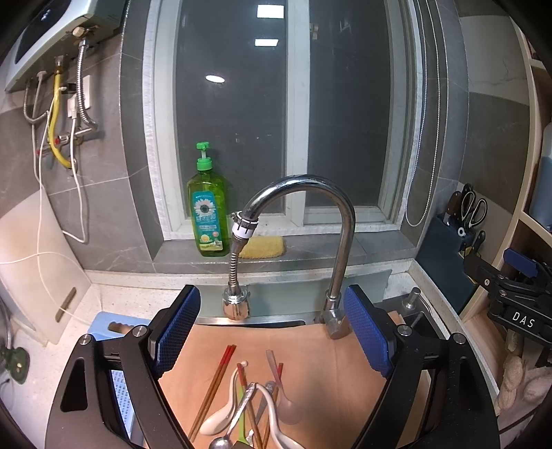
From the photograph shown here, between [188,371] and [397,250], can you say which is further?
[397,250]

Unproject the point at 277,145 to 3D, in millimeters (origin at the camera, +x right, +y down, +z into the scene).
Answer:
(9, -214, 513)

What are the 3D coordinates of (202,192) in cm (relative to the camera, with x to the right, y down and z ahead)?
(-15.5, -7.9, 44.1)

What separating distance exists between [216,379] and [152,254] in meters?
0.36

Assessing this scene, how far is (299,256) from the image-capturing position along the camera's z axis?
21.42 inches

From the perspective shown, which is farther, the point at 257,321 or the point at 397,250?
the point at 397,250

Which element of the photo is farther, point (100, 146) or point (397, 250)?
point (397, 250)

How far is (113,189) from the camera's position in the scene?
15.18 inches

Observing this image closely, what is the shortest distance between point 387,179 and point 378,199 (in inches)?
3.00

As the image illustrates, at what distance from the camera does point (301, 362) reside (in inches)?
13.17

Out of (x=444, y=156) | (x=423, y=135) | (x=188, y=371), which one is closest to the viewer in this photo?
(x=188, y=371)

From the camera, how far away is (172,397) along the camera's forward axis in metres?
0.26

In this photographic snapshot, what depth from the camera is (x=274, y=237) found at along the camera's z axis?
0.57 meters

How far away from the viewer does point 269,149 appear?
0.52 meters

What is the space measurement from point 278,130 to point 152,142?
1.074 feet

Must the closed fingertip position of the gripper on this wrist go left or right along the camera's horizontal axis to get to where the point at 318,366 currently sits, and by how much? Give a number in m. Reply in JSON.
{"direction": "right", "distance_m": 0.083}

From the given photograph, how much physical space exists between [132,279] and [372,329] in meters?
0.63

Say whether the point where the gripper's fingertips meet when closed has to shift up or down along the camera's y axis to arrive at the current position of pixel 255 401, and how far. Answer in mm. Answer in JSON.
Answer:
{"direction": "down", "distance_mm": 251}

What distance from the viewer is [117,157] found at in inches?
13.90

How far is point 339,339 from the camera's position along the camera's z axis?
37.5 cm

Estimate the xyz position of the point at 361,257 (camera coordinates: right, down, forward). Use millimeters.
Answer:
(242, 77, 551)

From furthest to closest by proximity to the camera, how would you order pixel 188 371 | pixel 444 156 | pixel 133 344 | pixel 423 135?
1. pixel 423 135
2. pixel 444 156
3. pixel 188 371
4. pixel 133 344

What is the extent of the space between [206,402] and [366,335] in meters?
0.34

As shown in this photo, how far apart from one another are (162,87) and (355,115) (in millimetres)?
517

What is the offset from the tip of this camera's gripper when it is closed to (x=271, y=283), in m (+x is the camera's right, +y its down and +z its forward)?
(-0.004, 0.076, 0.297)

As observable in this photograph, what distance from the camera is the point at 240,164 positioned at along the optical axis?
52.7 centimetres

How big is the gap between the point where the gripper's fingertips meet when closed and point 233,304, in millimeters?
230
